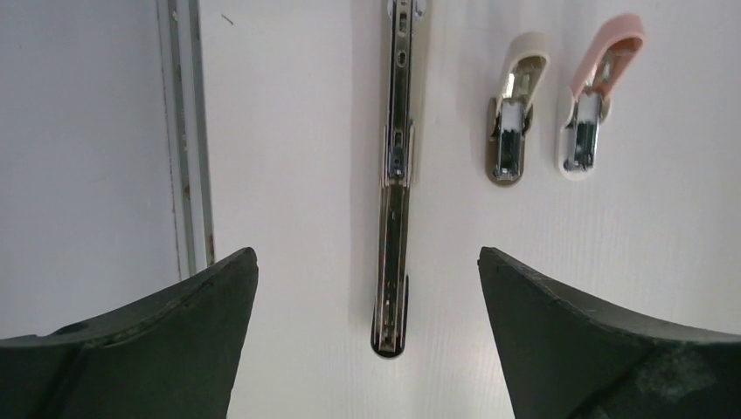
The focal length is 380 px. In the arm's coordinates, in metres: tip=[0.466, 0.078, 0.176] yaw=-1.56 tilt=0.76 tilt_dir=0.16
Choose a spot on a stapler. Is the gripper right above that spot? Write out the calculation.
Stapler: at (395, 175)
Going straight down, the gripper lands at: (396, 210)
Error right in the picture ≈ -0.001 m
Error up in the picture ≈ 0.027 m
Picture right, in the arm's axes = (cos(yaw), sin(yaw)) = (cos(-1.56), sin(-1.56)) = (0.011, -1.000)
Picture up, in the arm's axes = (-sin(yaw), cos(yaw)) = (1.000, 0.011)
Move = error right × picture right + error up × picture up = -0.001 × (0.011, -1.000) + 0.027 × (1.000, 0.011) = (0.027, 0.001) m
New position = tip + move = (0.466, 0.078) + (0.027, 0.001) = (0.493, 0.079) m
Distance to move = √(0.027² + 0.001²) = 0.027 m
Lined up (within 0.02 m)? 0.027 ≥ 0.02, so no
